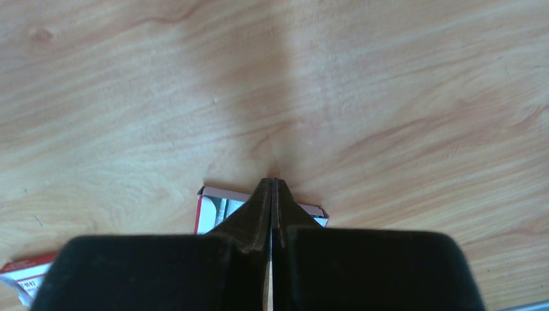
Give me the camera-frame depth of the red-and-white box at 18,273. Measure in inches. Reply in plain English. The camera depth at the red-and-white box at 18,273 is 6.4 in.
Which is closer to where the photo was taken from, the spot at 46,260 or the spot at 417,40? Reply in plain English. Measured from the camera, the closer of the spot at 46,260 and the spot at 417,40 is the spot at 417,40.
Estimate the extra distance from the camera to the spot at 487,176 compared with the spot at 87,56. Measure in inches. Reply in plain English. The camera's distance to the spot at 487,176 is greater than its distance to the spot at 87,56 by 1.2 in.
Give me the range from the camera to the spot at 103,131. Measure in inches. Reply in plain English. Seen from the camera, the spot at 103,131 lies at a depth of 5.5 in.
